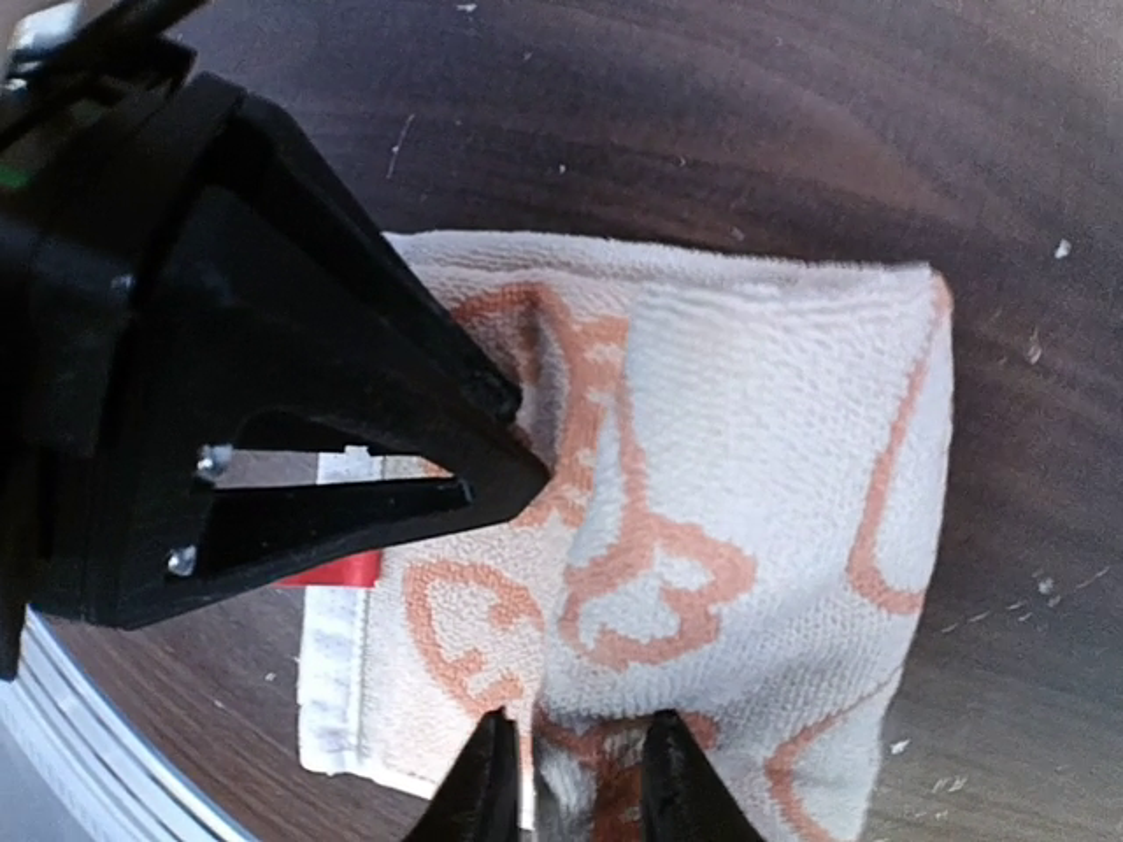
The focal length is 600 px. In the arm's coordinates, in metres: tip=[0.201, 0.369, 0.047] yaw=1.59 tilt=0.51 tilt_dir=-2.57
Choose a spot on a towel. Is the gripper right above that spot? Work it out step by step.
Towel: pixel (720, 562)
Going straight down, the gripper lands at: (584, 728)
Offset right in the image ≈ 0.022 m
Offset up in the image ≈ 0.030 m
Image right, in the arm's axes = (cos(yaw), sin(yaw)) = (cos(1.59), sin(1.59)) = (-0.019, 1.000)
Image up, in the arm's axes = (-sin(yaw), cos(yaw)) = (-1.000, -0.019)
Move = offset right * image right + offset up * image up = 0.022 * (-0.019, 1.000) + 0.030 * (-1.000, -0.019) = (-0.030, 0.021) m
Goal = tip + move = (0.201, 0.369) + (-0.030, 0.021) = (0.171, 0.390) m
Distance to move = sqrt((-0.030)^2 + 0.021^2) = 0.037 m
Lined up (within 0.02 m)? 0.037 >= 0.02, so no
